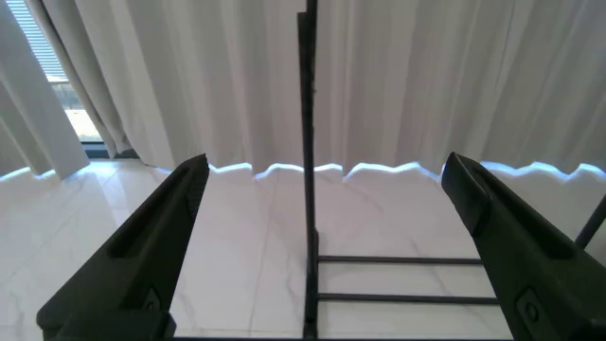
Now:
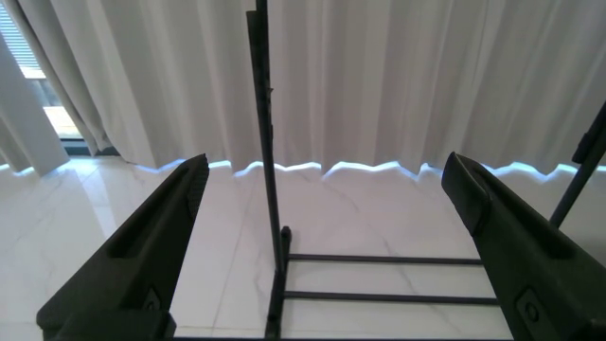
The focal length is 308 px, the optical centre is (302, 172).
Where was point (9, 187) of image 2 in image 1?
[31, 190]
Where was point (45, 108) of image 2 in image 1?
[67, 111]
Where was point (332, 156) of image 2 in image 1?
[354, 158]
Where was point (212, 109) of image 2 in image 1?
[234, 111]
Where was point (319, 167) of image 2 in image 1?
[340, 168]
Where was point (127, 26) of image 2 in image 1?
[151, 29]
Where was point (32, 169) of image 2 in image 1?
[53, 172]
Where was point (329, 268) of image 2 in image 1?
[360, 270]
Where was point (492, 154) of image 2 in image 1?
[513, 154]
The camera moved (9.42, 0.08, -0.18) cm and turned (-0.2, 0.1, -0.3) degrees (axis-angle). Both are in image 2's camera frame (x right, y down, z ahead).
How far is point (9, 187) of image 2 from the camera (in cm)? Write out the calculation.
Same point in image 1: (31, 190)
Lens distortion: small
Without the rotation = (31, 190) rotated by (0.2, -0.1, 0.3) degrees = (30, 188)
Disparity in x = 30 - 9 = 21 px
Pixels from centre = 30 - 302 = -272 px
Depth = (focal length * move right - pixels from centre * move ahead) / disparity = (308 * 9.42 - (-272) * (-0.18)) / 21 = (2901.36 - 48.96) / 21 = 2852.4 / 21 = 135.8 cm
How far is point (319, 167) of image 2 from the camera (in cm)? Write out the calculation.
Same point in image 1: (340, 168)
Lens distortion: small
Without the rotation = (340, 168) rotated by (0.2, -0.1, 0.3) degrees = (339, 167)
Disparity in x = 339 - 319 = 20 px
Pixels from centre = 339 - 302 = 37 px
Depth = (focal length * move right - pixels from centre * move ahead) / disparity = (308 * 9.42 - 37 * (-0.18)) / 20 = (2901.36 - (-6.66)) / 20 = 2908.02 / 20 = 145.4 cm
